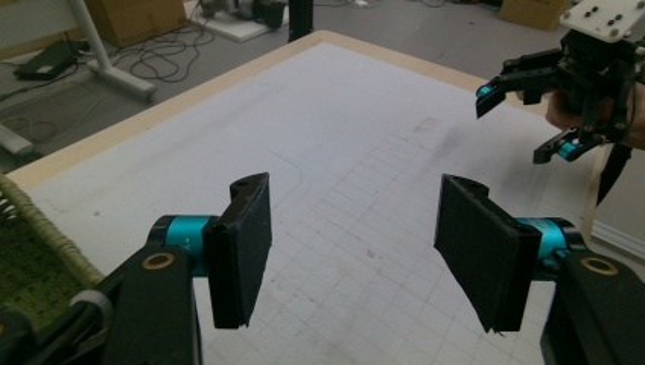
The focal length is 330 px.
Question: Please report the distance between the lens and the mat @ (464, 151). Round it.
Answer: About 0.4 meters.

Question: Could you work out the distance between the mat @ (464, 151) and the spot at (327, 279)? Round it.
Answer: About 0.3 meters.

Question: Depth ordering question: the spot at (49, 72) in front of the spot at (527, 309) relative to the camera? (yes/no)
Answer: No.

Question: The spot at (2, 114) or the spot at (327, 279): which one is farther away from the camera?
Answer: The spot at (2, 114).

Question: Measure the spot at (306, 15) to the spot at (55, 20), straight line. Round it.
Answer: About 1.2 meters.

